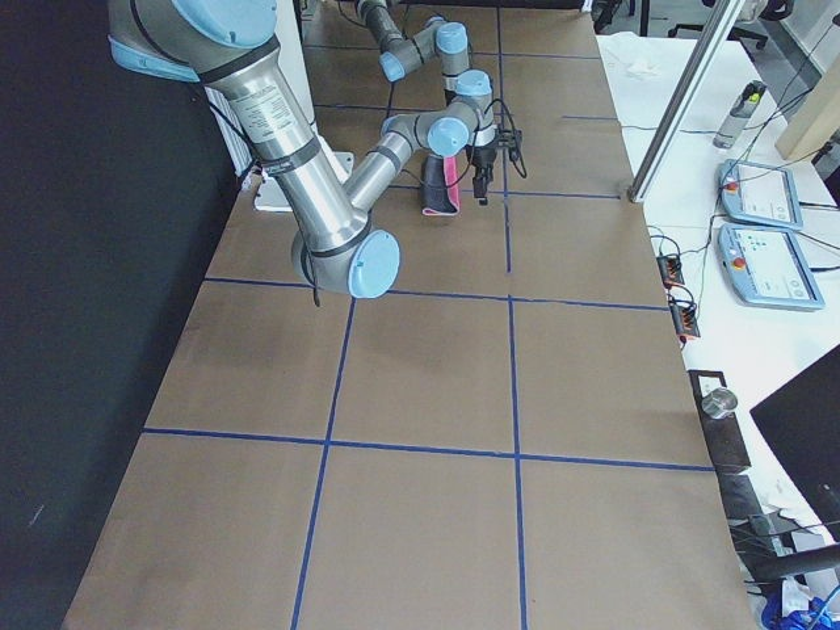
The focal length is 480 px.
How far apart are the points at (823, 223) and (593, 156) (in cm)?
75.4
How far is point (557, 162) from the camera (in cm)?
156.1
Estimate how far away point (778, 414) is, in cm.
93.9
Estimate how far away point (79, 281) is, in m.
0.919
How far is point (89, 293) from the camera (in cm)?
96.0
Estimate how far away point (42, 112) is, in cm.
78.5
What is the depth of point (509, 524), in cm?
93.2
